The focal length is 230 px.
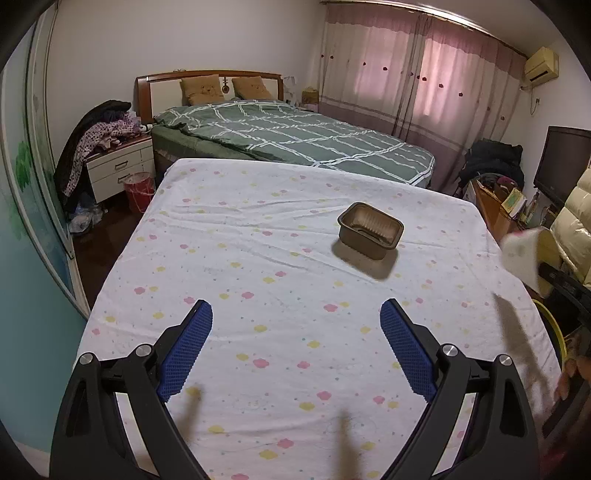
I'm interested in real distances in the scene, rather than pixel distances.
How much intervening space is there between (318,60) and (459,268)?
365.2 centimetres

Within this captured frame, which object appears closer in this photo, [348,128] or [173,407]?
[173,407]

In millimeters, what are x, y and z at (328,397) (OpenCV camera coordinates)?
(23, 104, 127)

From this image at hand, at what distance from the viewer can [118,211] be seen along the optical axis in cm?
141.2

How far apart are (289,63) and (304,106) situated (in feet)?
2.44

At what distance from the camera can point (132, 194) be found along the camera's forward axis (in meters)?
1.33

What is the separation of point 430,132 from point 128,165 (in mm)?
3228

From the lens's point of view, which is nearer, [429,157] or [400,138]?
[429,157]

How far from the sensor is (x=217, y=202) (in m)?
0.28

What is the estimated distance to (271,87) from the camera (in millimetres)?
2410

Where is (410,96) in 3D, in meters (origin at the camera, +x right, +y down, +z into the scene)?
(1.496, -1.868, 2.170)

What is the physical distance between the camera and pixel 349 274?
21.9 centimetres

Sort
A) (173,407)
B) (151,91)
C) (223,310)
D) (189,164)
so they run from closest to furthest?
(173,407), (223,310), (189,164), (151,91)

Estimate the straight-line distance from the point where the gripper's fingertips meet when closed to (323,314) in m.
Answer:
0.06

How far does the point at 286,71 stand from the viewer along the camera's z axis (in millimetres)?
2487

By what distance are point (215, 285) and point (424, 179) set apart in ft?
4.41

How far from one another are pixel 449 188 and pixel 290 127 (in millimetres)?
2157

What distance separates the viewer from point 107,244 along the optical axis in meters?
1.16

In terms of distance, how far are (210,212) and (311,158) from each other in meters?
0.82

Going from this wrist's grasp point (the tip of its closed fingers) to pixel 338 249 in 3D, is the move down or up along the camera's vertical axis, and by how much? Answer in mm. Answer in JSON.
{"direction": "up", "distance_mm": 28}

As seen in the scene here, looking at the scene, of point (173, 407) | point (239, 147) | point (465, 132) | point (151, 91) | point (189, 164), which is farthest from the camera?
point (465, 132)

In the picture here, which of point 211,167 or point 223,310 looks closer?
point 223,310

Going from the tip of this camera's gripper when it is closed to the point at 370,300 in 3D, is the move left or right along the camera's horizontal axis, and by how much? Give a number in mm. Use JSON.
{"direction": "right", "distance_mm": 71}

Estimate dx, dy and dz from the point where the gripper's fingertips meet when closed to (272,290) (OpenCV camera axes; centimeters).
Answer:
(-1.8, 0.6, 6.2)

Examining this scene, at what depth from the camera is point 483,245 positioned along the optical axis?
12.03 inches

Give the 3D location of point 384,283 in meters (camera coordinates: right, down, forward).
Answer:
(0.092, 0.041, 0.216)

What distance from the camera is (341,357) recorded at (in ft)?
0.50
